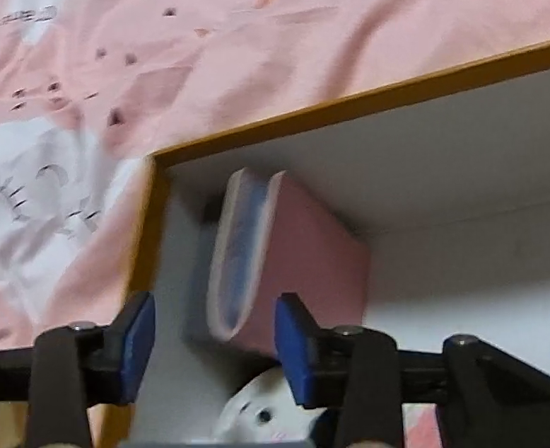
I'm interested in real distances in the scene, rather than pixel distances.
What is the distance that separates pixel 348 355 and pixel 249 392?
0.449 feet

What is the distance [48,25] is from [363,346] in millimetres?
657

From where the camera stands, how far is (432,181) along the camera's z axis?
9.16 inches

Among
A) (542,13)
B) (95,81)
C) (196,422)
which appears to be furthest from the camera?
(95,81)

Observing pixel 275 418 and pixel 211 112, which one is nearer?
pixel 275 418

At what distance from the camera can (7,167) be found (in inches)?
15.74

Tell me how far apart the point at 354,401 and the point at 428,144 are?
0.501ft

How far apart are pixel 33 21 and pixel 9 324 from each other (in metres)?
0.459

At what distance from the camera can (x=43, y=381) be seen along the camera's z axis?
75 mm

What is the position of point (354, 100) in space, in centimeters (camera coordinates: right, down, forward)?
(2.9, -4.4, 18.9)

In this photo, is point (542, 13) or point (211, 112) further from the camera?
point (211, 112)

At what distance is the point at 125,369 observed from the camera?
0.304 ft

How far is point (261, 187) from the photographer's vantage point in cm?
22.9

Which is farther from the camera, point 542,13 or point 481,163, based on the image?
point 542,13

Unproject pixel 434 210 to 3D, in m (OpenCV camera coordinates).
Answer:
(0.080, -0.006, 0.259)

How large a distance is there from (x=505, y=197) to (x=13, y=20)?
659 mm

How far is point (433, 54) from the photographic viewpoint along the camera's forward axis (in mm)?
292

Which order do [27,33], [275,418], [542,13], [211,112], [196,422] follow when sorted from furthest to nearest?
[27,33]
[211,112]
[542,13]
[196,422]
[275,418]

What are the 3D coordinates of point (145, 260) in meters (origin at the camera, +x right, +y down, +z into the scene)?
(-0.056, 0.016, 0.226)

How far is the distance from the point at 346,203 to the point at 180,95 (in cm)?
15.8

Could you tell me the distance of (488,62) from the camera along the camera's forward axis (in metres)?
0.163

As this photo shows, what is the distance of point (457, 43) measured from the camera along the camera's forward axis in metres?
0.287

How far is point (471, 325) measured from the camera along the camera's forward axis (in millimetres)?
239
